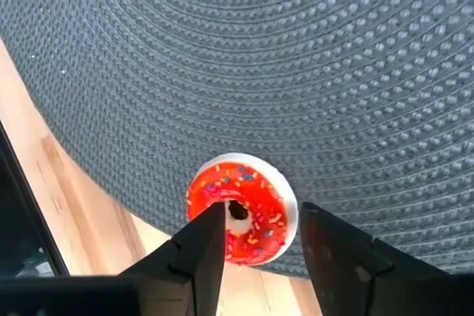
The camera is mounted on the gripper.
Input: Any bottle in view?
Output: No.
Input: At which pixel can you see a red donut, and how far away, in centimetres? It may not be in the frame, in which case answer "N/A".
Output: [255, 195], 10.7 centimeters
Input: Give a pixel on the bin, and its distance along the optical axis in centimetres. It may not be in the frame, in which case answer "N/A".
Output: N/A
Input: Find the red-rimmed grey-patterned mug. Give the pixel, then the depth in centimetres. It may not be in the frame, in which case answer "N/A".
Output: N/A
